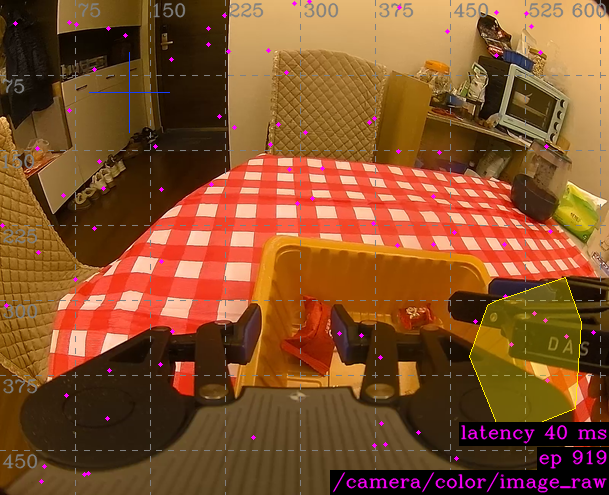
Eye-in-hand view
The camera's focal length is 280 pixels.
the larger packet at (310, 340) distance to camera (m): 0.21
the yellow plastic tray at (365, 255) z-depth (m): 0.24
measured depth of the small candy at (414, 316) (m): 0.24
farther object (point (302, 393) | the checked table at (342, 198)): checked table at (342, 198)
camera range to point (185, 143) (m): 2.47
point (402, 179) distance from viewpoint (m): 0.51
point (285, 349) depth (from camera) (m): 0.21
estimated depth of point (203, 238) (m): 0.33
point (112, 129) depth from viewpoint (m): 1.92
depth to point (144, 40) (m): 1.97
